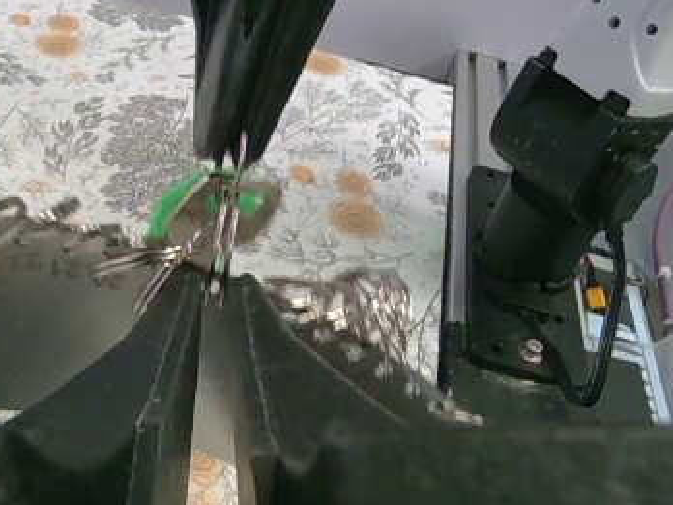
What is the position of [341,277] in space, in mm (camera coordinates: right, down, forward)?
(2, 16, 492)

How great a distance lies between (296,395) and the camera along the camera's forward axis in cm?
8.8

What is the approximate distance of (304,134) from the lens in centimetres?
60.3

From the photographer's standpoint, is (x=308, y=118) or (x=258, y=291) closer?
(x=258, y=291)

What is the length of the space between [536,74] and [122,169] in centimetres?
27.7

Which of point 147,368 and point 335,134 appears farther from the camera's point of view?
point 335,134

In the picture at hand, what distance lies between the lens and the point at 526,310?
49.3cm

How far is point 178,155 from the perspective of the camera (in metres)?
0.54

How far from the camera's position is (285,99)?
0.14 m

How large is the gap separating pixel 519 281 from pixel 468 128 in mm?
196

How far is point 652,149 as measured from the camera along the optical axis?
44.8cm

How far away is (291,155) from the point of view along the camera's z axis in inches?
22.65

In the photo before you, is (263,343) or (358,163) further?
(358,163)

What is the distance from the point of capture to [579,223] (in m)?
0.47

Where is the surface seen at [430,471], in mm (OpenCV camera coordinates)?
(4, 10, 35)

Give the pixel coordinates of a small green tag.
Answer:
(176, 198)

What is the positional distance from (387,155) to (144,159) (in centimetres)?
19.4

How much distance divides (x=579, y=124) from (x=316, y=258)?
0.584 ft
